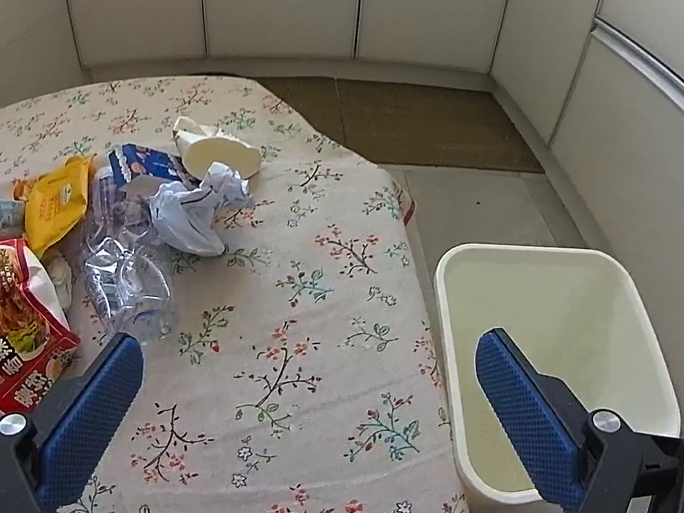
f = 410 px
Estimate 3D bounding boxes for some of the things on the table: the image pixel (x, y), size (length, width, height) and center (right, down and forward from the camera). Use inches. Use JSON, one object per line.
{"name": "crumpled white paper", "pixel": [182, 217], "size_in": [2.9, 1.6, 2.8], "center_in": [-4.1, -0.8, 11.8]}

